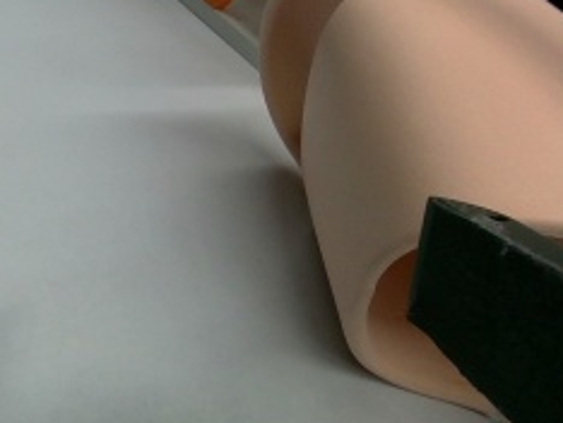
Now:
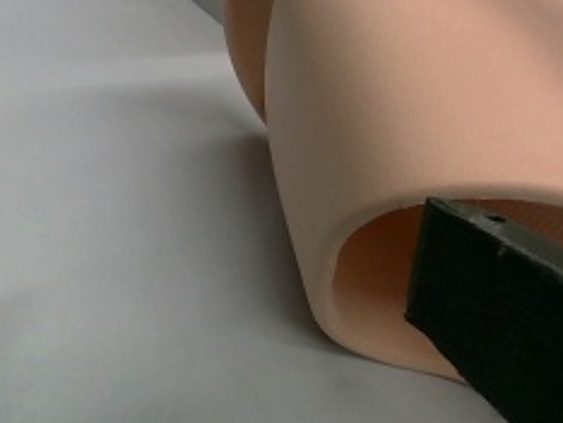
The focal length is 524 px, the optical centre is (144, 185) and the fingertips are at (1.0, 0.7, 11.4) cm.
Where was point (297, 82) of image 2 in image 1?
[337, 120]
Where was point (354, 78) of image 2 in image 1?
[396, 118]
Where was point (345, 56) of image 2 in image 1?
[386, 97]
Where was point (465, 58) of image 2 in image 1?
[501, 105]
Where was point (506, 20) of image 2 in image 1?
[538, 71]
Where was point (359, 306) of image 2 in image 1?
[389, 332]
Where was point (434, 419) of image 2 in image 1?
out of view
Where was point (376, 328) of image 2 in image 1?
[405, 354]
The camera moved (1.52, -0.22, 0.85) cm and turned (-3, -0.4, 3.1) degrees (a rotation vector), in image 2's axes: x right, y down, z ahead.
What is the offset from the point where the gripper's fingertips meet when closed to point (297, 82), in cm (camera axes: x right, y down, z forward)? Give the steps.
In image 1: (337, 120)
Lens distortion: small
With the camera's turn undone = (337, 120) rotated by (3, 0.4, -3.1) degrees = (338, 81)
Parallax in x = 338 - 297 = 41 px
Pixels from centre = 338 - 144 = 194 px
Depth = (focal length * move right - pixels from centre * move ahead) / parallax = (524 * 1.52 - 194 * 0.85) / 41 = (796.48 - 164.9) / 41 = 631.58 / 41 = 15.4 cm
Right of the camera = (x - centre x) * depth / focal length = (297 - 144) * 15.4 / 524 = 4.5 cm
Down from the camera = (y - centre y) * depth / focal length = (82 - 185) * 15.4 / 524 = -3.0 cm
Offset = (right, down, depth) - fingertips = (4.5, -3.0, 15.4) - (1.0, 0.7, 11.4) = (3.5, -3.7, 4.0) cm
Between the fingers? no
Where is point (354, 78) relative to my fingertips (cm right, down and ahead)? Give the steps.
In image 1: (396, 118)
Lens distortion: small
With the camera's turn undone = (396, 118) rotated by (3, 0.4, -3.1) degrees = (398, 76)
Parallax in x = 398 - 354 = 44 px
Pixels from centre = 398 - 144 = 254 px
Depth = (focal length * move right - pixels from centre * move ahead) / parallax = (524 * 1.52 - 254 * 0.85) / 44 = (796.48 - 215.9) / 44 = 580.58 / 44 = 13.2 cm
Right of the camera = (x - centre x) * depth / focal length = (354 - 144) * 13.2 / 524 = 5.3 cm
Down from the camera = (y - centre y) * depth / focal length = (78 - 185) * 13.2 / 524 = -2.7 cm
Offset = (right, down, depth) - fingertips = (5.3, -2.7, 13.2) - (1.0, 0.7, 11.4) = (4.3, -3.4, 1.8) cm
Between the fingers? no
